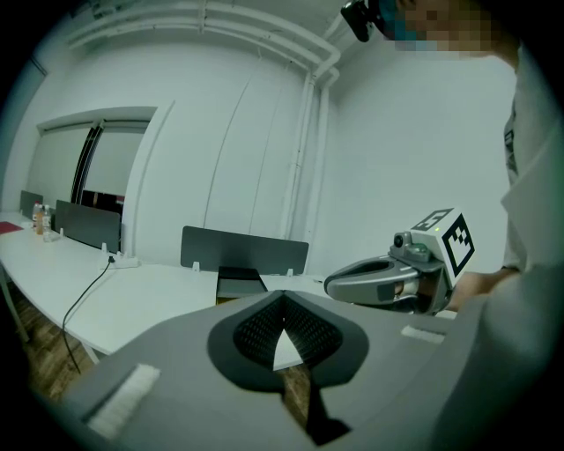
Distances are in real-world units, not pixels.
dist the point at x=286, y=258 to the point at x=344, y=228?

0.495 m

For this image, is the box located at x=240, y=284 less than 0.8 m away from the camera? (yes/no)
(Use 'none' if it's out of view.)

yes

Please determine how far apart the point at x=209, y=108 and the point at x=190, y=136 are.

0.266 m

